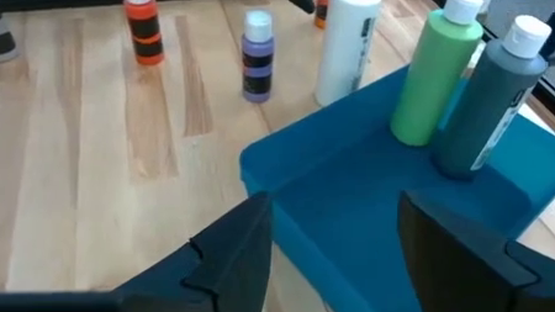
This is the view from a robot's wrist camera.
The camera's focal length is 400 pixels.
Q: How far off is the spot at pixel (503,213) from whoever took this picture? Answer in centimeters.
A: Close to 37.0 centimeters.
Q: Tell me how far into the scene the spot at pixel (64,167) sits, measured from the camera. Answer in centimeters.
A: It's 38.4 centimeters away.
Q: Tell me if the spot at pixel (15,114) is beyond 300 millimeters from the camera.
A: yes
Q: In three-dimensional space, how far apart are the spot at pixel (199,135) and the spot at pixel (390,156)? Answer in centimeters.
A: Roughly 19.9 centimeters in a straight line.
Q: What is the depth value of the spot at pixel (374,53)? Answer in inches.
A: I'd estimate 21.0 inches.
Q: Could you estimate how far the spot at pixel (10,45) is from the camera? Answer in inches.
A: Depth: 18.6 inches.
